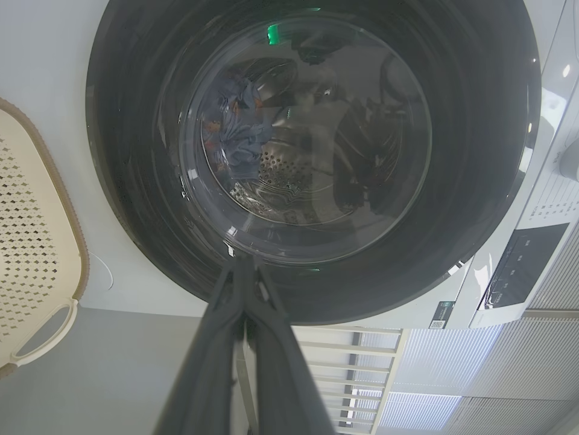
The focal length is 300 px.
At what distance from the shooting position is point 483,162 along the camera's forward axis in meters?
0.31

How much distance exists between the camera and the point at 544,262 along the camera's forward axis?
0.41 metres

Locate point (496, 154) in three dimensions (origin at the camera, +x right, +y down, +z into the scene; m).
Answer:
(0.195, -0.060, 0.298)

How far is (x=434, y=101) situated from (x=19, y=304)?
1.847ft

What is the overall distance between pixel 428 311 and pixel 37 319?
54.5 centimetres

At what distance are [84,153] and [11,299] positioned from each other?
0.23 metres

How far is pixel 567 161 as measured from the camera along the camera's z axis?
0.33m

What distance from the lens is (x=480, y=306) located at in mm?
453

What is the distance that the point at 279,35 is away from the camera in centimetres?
29.0

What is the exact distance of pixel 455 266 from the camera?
36.4 centimetres

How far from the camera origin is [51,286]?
38.1cm

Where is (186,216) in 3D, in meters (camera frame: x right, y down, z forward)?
(-0.133, -0.001, 0.369)

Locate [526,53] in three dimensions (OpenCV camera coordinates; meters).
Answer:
(0.193, -0.134, 0.251)

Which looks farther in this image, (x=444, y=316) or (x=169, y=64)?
(x=444, y=316)

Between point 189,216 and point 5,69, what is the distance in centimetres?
28.3

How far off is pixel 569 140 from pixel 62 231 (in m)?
0.62

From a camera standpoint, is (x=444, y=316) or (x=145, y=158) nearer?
(x=145, y=158)

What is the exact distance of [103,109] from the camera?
0.935 ft

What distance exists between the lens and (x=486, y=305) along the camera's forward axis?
17.83 inches

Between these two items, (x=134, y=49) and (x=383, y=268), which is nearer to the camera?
(x=134, y=49)

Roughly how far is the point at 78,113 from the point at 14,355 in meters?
0.29
